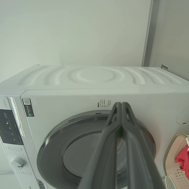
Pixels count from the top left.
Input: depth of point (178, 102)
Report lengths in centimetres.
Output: about 41.8 cm
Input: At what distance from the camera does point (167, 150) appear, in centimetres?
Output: about 48.1 cm
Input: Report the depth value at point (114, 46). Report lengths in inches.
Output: about 36.1 in
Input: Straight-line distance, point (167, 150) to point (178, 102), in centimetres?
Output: about 22.0 cm
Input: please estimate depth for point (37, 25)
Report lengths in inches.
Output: about 34.3 in
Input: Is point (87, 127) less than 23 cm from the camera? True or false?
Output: false
